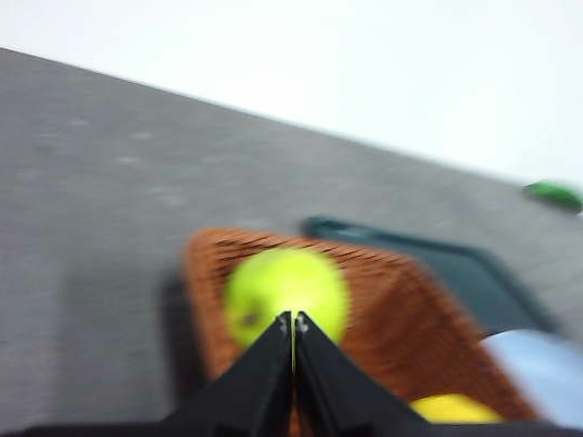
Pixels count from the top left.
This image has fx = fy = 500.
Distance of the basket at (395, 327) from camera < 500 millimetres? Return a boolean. True
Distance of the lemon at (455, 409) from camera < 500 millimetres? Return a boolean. True
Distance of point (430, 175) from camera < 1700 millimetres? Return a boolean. True
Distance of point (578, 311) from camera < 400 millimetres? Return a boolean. False
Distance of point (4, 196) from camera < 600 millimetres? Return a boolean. True
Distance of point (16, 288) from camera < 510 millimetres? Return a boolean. True
